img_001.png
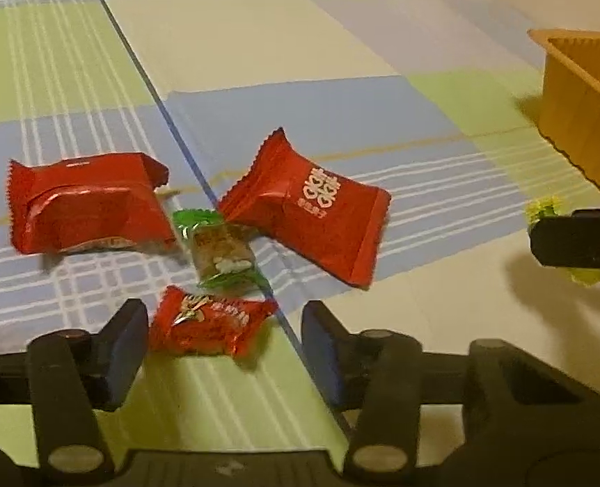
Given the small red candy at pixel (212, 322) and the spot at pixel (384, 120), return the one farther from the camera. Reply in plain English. In this photo, of the small red candy at pixel (212, 322) and the spot at pixel (384, 120), the more distant one is the spot at pixel (384, 120).
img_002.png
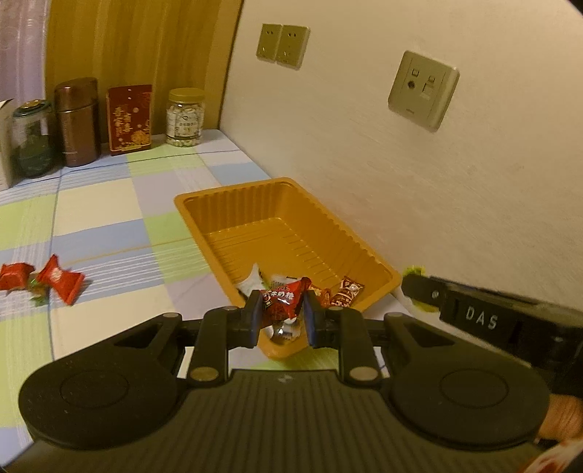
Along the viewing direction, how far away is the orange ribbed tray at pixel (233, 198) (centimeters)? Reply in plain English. Along the camera's viewing axis, the orange ribbed tray at pixel (233, 198) is 42.0 cm out.
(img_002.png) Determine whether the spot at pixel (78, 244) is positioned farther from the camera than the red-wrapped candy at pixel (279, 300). yes
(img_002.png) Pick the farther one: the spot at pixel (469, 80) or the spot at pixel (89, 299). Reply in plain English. Depth comparison of the spot at pixel (469, 80) and the spot at pixel (89, 299): the farther is the spot at pixel (89, 299).
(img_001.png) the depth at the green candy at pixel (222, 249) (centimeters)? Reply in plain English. The distance from the camera to the green candy at pixel (222, 249) is 19.4 cm.
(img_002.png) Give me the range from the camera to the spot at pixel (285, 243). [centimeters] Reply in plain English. The camera sees the spot at pixel (285, 243) at a depth of 43.8 cm.
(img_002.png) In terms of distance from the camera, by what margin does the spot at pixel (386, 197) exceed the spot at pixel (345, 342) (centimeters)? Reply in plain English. Along the optical axis, the spot at pixel (386, 197) is offset behind the spot at pixel (345, 342) by 30.0 cm.
